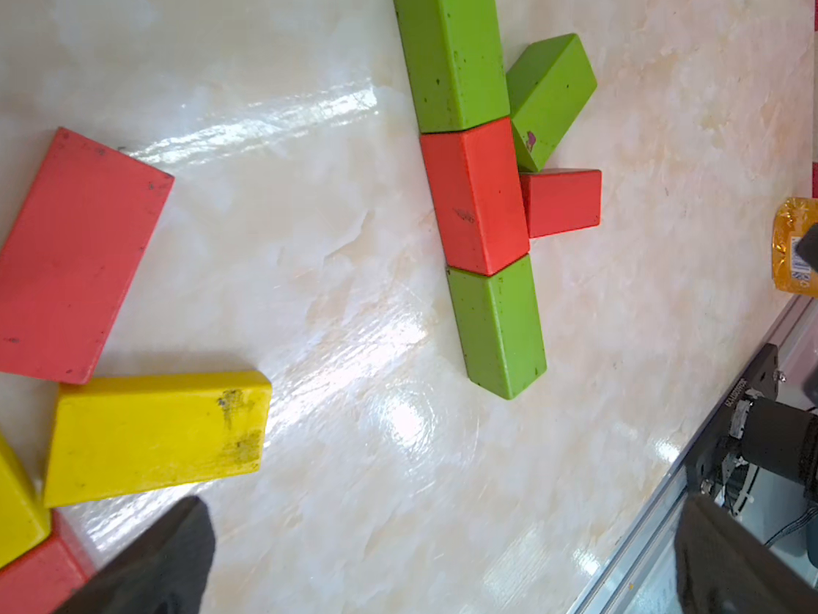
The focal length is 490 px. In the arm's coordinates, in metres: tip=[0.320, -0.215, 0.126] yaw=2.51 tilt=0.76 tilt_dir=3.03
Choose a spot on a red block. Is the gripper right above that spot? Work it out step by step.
Red block: pixel (69, 259)
Spot straight below the gripper: (253, 357)
Error right in the picture ≈ -0.052 m
Error up in the picture ≈ 0.041 m
Picture right, in the arm's axes = (cos(yaw), sin(yaw)) = (cos(2.51), sin(2.51)) = (-0.807, 0.590)
Picture up, in the arm's axes = (-sin(yaw), cos(yaw)) = (-0.590, -0.807)
Move = error right × picture right + error up × picture up = -0.052 × (-0.807, 0.590) + 0.041 × (-0.590, -0.807) = (0.018, -0.064) m
New position = tip + move = (0.320, -0.215) + (0.018, -0.064) = (0.338, -0.279) m
Length of the move = √(0.018² + (-0.064)²) = 0.066 m
Lined up (within 0.02 m)? 0.066 ≥ 0.02, so no
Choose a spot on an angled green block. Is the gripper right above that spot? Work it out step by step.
Angled green block: pixel (553, 81)
Spot straight below the gripper: (253, 357)
Error right in the picture ≈ 0.131 m
Error up in the picture ≈ 0.102 m
Picture right, in the arm's axes = (cos(yaw), sin(yaw)) = (cos(2.51), sin(2.51)) = (-0.807, 0.590)
Picture up, in the arm's axes = (-sin(yaw), cos(yaw)) = (-0.590, -0.807)
Move = error right × picture right + error up × picture up = 0.131 × (-0.807, 0.590) + 0.102 × (-0.590, -0.807) = (-0.166, -0.005) m
New position = tip + move = (0.320, -0.215) + (-0.166, -0.005) = (0.154, -0.220) m
Length of the move = √((-0.166)² + (-0.005)²) = 0.166 m
Lined up (within 0.02 m)? 0.166 ≥ 0.02, so no
